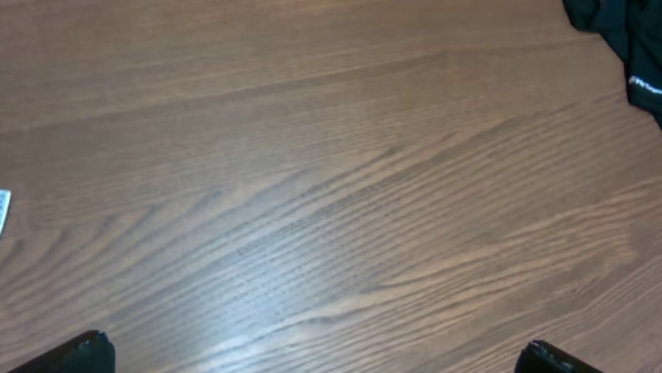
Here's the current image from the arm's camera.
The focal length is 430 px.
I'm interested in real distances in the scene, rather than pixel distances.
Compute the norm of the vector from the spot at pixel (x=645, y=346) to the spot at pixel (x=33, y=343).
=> approximately 53.8 cm
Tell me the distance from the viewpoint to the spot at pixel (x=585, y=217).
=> approximately 46.7 cm
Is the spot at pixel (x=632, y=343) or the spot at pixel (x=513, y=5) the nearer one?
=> the spot at pixel (x=632, y=343)
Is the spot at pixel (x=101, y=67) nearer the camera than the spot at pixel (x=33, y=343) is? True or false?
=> false
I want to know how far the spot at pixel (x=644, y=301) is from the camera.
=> approximately 44.5 cm
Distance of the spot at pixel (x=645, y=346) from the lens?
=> approximately 42.3 cm
